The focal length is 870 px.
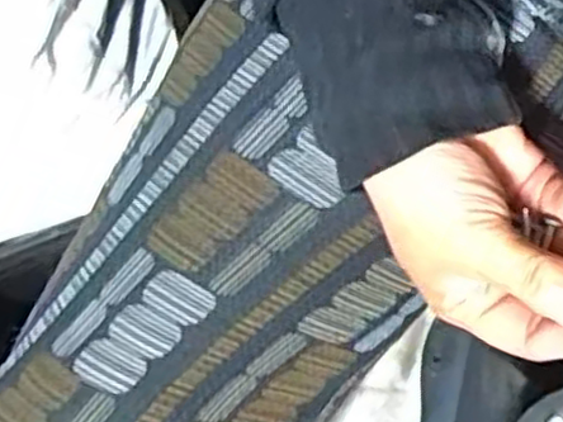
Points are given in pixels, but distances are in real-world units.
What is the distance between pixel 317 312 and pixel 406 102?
4.60 inches

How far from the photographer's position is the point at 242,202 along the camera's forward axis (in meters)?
0.385

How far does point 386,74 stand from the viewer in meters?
0.316

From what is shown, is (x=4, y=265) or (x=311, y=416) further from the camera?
(x=4, y=265)

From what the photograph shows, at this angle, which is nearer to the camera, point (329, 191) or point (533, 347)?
point (533, 347)

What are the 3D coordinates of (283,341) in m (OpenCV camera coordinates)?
(0.002, 0.058, 0.391)

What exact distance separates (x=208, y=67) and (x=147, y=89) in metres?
0.222

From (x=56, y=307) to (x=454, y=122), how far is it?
7.84 inches

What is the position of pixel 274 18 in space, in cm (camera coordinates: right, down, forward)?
(-0.1, -7.5, 35.0)

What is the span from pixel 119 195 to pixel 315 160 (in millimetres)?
93

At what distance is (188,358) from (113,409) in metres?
0.038

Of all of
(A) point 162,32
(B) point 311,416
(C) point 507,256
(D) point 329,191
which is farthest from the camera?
(A) point 162,32

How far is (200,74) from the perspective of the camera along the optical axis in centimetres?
41.1

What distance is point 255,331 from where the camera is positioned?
38.6 cm

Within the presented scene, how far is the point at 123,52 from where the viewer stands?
59.0cm

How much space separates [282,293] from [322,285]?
1.8 centimetres

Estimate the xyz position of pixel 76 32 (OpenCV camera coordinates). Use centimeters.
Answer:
(-11.7, -10.5, 54.6)

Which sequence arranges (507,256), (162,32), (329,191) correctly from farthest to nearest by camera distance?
(162,32), (329,191), (507,256)

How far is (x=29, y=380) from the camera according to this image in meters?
0.398

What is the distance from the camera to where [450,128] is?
32.0 cm

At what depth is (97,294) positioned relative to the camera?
15.65 inches

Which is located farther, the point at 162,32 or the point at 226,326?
the point at 162,32

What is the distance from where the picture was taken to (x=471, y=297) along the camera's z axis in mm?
324
